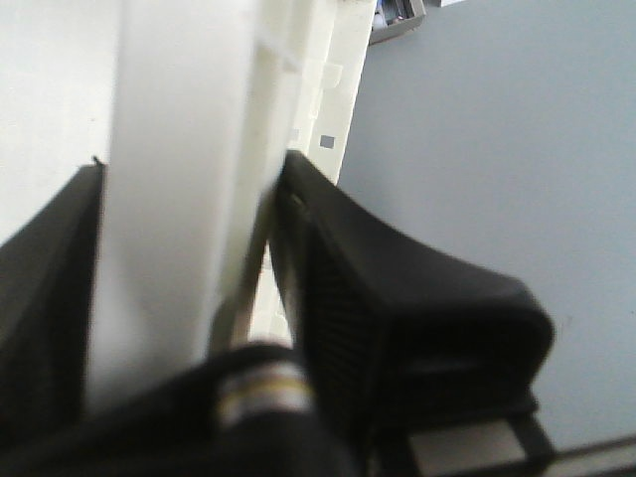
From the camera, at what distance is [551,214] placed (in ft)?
3.18

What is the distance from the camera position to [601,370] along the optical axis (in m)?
1.10

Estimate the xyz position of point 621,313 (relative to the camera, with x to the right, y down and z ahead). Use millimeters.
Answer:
(650, 196, 1057)

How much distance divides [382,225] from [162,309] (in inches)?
1.56

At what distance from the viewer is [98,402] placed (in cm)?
7.9

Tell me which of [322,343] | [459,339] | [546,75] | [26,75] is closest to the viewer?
[459,339]

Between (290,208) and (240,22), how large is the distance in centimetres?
4.2

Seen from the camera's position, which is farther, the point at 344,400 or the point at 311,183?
the point at 311,183

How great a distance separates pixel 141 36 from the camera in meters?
0.07

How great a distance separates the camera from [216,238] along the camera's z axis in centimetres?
8.1

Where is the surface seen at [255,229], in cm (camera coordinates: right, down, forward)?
(-1.2, 0.2, 10.1)

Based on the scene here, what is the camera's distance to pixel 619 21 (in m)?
1.21

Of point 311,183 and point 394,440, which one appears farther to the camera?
point 311,183

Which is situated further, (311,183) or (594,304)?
(594,304)

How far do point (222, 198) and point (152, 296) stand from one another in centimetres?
1.9

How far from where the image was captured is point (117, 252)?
3.16 inches

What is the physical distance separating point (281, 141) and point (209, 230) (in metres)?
0.03

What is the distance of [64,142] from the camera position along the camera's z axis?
0.31m

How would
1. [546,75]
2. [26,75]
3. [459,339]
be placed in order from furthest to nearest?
[546,75] > [26,75] > [459,339]

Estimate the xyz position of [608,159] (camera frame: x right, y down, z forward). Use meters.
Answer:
(0.667, -0.142, 1.133)

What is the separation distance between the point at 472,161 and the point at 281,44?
2.943 ft

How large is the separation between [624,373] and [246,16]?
1289 millimetres

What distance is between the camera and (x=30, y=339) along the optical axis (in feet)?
0.21
